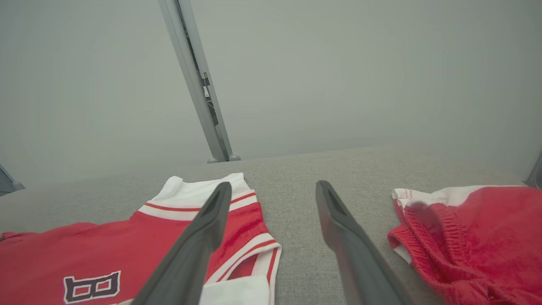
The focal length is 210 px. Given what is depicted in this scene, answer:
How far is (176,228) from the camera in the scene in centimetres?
22.9

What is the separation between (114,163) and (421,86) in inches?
40.30

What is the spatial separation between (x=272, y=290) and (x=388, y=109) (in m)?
0.573

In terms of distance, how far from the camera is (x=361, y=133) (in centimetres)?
61.8

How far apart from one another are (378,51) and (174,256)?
0.606m

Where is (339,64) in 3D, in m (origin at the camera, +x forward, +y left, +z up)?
(0.537, -0.178, 0.227)

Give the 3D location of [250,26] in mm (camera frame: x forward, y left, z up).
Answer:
(520, 49, 317)

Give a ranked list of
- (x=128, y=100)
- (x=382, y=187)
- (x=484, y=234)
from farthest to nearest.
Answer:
(x=128, y=100)
(x=382, y=187)
(x=484, y=234)

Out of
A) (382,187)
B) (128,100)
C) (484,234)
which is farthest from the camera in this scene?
(128,100)

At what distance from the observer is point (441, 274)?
0.136 m

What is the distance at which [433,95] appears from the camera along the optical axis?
53.9 cm

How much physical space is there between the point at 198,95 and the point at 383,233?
584 mm

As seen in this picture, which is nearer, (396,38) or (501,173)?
(501,173)

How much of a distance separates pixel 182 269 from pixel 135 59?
27.32 inches

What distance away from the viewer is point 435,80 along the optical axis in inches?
20.56

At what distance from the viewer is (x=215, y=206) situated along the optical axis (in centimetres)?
8.7

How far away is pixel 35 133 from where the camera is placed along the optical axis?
73.8 centimetres

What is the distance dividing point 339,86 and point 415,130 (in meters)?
0.256

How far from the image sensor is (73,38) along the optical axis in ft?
1.849

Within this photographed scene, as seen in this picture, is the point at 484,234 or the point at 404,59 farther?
the point at 404,59

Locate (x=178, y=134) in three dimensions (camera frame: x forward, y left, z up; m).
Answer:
(0.681, 0.301, 0.060)

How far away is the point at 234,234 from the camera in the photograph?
8.18 inches

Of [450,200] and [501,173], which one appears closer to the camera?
[450,200]
